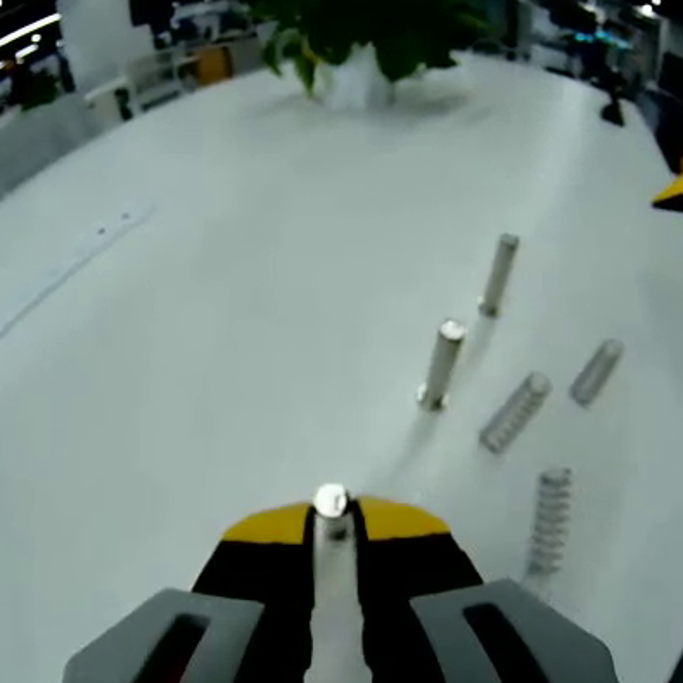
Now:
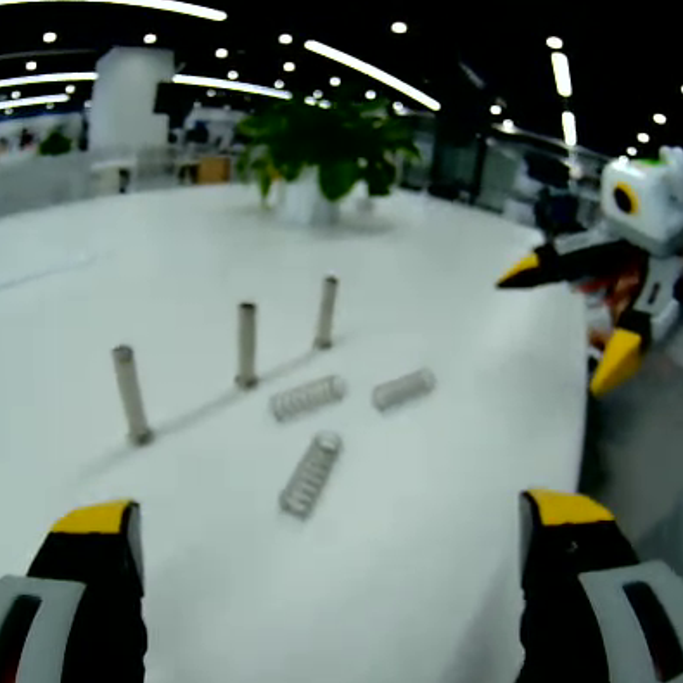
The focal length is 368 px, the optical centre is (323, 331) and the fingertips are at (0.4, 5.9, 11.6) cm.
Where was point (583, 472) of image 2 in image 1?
out of view
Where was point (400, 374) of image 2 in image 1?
[590, 351]
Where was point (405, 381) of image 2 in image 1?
[598, 362]
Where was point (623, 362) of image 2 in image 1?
out of view
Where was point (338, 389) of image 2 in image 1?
[538, 390]
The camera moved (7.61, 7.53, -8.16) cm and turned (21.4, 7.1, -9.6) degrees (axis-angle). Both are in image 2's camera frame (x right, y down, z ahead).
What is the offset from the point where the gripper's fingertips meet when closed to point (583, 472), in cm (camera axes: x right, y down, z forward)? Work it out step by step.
Match in image 1: out of view, so can't triangulate
Depth by eye ~ 20.1 cm
Right of the camera ~ 18.7 cm
Down from the camera ~ 10.2 cm
From the fingertips = (right, down, depth) - fingertips = (18.7, 10.2, 20.1) - (0.4, 5.9, 11.6) = (18.3, 4.3, 8.5) cm
Between the fingers? no
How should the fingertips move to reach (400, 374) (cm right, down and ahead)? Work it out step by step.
Match in image 1: (590, 351)
Lens distortion: large, but it has little effect on this depth
Corrected for the turn = (590, 351) rotated by (-21.4, -7.1, 9.6) degrees = (533, 535)
Shift in y = 535 - 374 = 161 px
Pixels from centre = 535 - 331 = 204 px
Depth = (focal length * move down - pixels from centre * move ahead) / shift = (368 * 7.53 - 204 * (-8.16)) / 161 = (2771.04 - (-1664.64)) / 161 = 4435.68 / 161 = 27.6 cm
Right of the camera ~ 5.9 cm
Down from the camera ~ 3.3 cm
From the fingertips = (right, down, depth) - fingertips = (5.9, 3.3, 27.6) - (0.4, 5.9, 11.6) = (5.5, -2.6, 16.0) cm
Between the fingers? no
